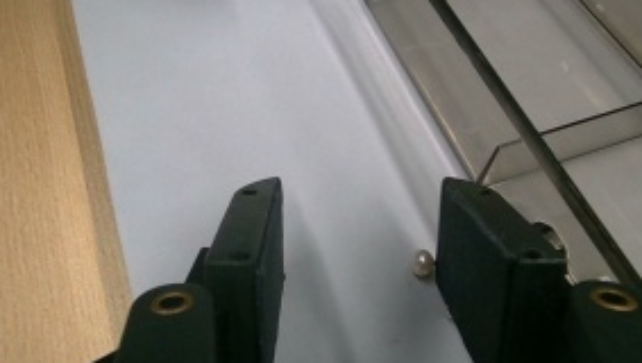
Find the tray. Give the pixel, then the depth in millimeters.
x=566, y=60, 147 mm
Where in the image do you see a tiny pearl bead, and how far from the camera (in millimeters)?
x=423, y=264, 111 mm
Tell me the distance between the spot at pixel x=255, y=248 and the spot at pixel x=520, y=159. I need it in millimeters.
76 mm.
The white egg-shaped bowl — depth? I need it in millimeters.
No white egg-shaped bowl in view.
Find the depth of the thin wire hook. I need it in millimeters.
Not visible.
